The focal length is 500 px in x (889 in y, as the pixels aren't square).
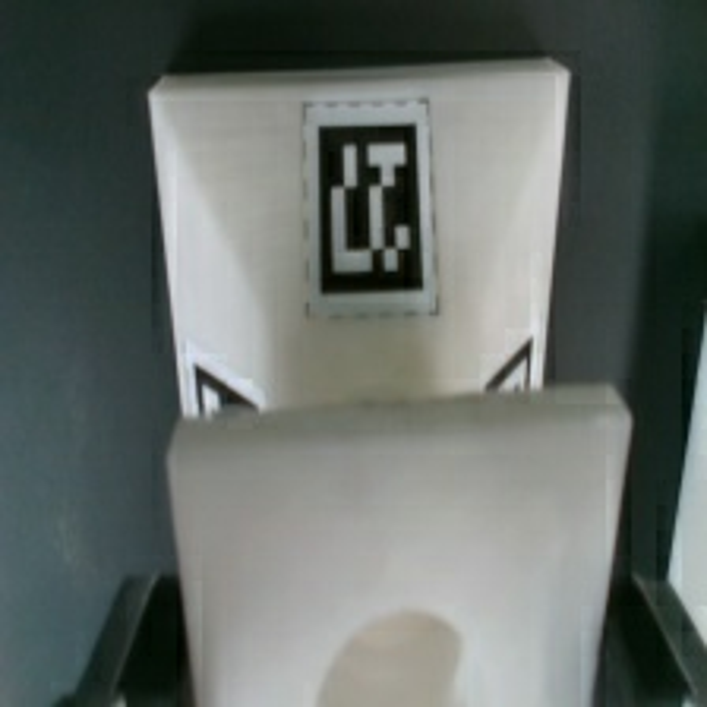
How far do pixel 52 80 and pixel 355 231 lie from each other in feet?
0.223

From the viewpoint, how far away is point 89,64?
0.108 m

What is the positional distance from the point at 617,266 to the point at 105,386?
13.2 cm

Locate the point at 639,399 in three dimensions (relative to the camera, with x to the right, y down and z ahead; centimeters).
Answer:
(7.8, 0.8, 14.0)

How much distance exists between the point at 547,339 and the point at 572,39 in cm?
4.2

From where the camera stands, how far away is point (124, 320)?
0.401 feet

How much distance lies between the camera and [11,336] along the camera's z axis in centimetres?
12.1

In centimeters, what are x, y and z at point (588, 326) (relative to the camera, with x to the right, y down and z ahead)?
(6.1, -0.3, 13.3)

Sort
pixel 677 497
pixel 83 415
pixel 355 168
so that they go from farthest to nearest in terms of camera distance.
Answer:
pixel 677 497 → pixel 83 415 → pixel 355 168

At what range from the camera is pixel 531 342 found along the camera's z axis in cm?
11.9

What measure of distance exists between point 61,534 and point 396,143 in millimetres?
107

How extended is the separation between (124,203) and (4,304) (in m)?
0.033

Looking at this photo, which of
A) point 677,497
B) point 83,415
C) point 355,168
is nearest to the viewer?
point 355,168

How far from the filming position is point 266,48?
0.360 ft

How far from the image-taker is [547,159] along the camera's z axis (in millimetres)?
111

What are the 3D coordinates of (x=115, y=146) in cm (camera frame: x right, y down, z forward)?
(-5.5, -2.5, 11.2)

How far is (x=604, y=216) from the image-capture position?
0.126 metres

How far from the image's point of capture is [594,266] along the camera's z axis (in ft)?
0.424

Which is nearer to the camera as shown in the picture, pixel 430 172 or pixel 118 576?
pixel 430 172

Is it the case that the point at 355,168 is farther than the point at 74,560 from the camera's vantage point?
No

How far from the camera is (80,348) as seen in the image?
0.404 ft

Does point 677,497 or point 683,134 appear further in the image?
point 677,497
